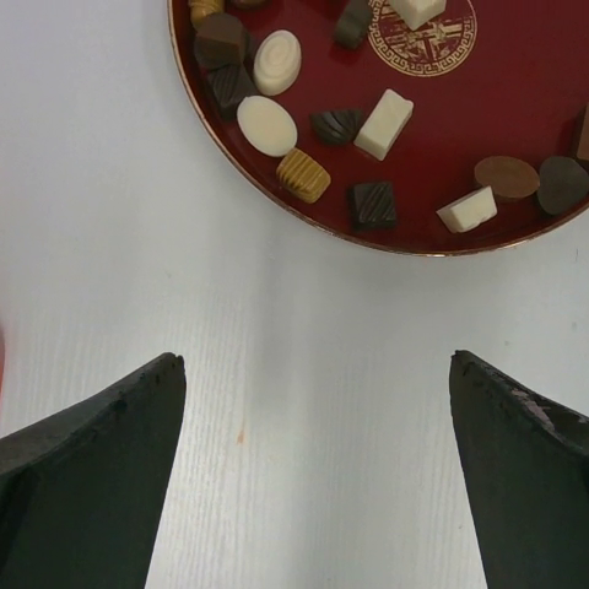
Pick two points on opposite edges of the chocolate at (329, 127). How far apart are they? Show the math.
Physical size ≈ 2.7 cm
Opposite edges: (312, 127), (360, 127)
Apparent size = 360 - 312 = 48 px
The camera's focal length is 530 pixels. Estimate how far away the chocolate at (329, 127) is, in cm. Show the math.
Distance = focal length * physical size / apparent size = 530 * 2.7 / 48 = 29.8 cm
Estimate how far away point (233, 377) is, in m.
0.31
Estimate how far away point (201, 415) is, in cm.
30.4
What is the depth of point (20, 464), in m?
0.07
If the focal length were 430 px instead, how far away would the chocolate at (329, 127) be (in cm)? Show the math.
Distance = focal length * physical size / apparent size = 430 * 2.7 / 48 = 24.2 cm
